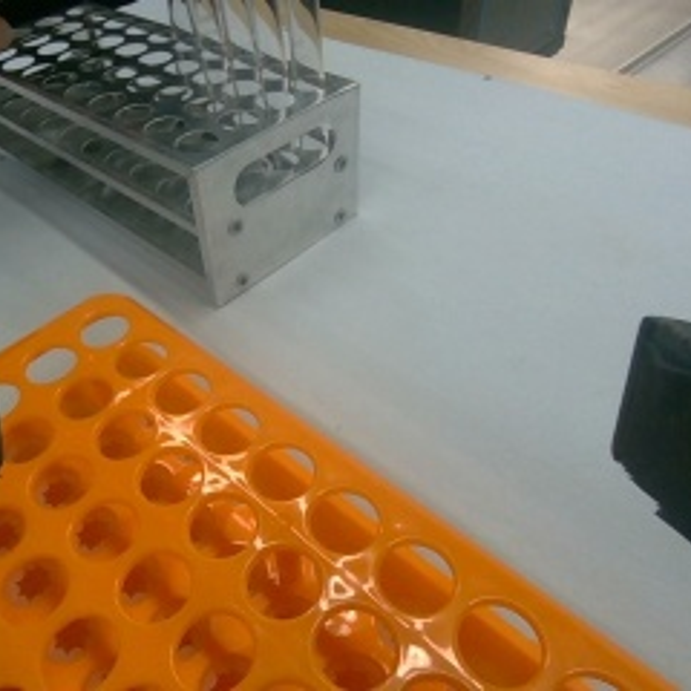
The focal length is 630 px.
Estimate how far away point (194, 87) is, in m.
0.302
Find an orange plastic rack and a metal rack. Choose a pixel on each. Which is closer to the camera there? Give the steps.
Orange plastic rack: at (228, 531), depth ≈ 16.7 cm
Metal rack: at (185, 136), depth ≈ 27.1 cm
Depths: 16.7 < 27.1
Closer: orange plastic rack
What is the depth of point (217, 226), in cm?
27.2
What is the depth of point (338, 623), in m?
0.146
